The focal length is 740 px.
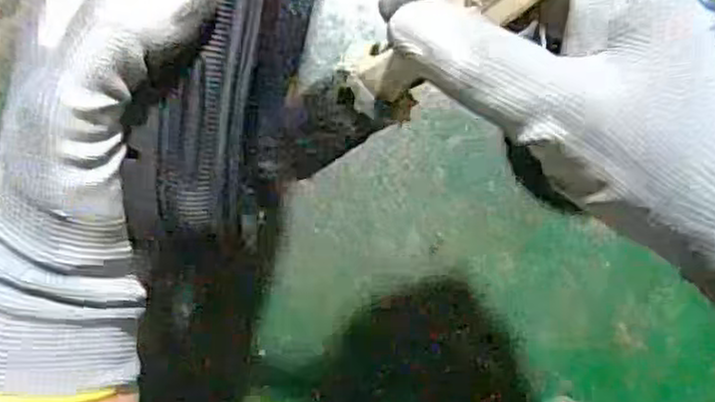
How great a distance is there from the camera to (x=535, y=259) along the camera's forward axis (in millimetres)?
467

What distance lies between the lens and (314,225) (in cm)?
46.9

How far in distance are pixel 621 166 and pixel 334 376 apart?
1.025 feet

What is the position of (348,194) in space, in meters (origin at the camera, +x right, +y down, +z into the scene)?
(-0.005, -0.004, 0.471)

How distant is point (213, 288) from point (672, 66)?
328 mm

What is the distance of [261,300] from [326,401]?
76 mm

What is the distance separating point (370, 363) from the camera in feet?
1.550

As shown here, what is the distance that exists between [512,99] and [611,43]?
3.1 cm

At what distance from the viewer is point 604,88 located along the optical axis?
193 mm

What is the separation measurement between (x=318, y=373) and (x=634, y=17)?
13.05 inches

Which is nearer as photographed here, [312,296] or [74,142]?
[74,142]

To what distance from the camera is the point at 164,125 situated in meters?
0.230

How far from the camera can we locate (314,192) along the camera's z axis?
46.8cm

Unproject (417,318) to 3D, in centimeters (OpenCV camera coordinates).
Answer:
(3.9, 7.6, 47.4)

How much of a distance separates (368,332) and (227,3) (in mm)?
288

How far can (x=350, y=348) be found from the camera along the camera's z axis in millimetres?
471

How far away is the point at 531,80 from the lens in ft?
0.638

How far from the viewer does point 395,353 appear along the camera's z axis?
0.474 meters

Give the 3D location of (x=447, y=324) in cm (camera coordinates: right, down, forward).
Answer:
(5.8, 8.0, 47.4)
